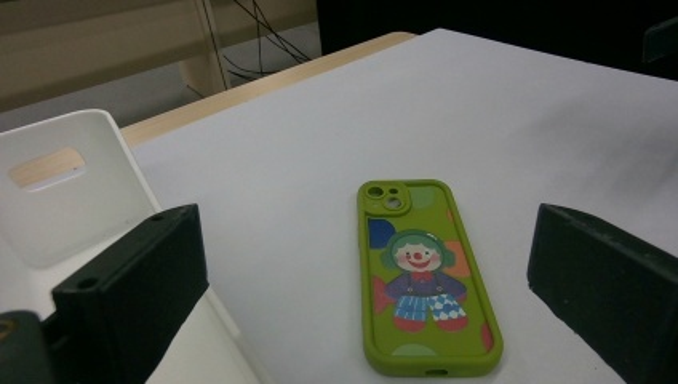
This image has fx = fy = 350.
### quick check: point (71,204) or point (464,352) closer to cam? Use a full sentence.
When point (71,204) and point (464,352) are compared by distance to the camera, the closer is point (464,352).

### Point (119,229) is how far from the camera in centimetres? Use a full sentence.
Point (119,229) appears at a camera distance of 27.5 centimetres.

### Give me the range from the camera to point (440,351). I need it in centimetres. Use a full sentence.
From where the picture was taken, point (440,351) is about 18.6 centimetres away.

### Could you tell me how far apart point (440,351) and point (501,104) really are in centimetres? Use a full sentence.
The 3D distance between point (440,351) and point (501,104) comes to 33.6 centimetres.

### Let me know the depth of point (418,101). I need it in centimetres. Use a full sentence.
The distance between the lens and point (418,101) is 44.0 centimetres.

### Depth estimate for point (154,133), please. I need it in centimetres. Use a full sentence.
Measured from the camera, point (154,133) is 43.8 centimetres away.

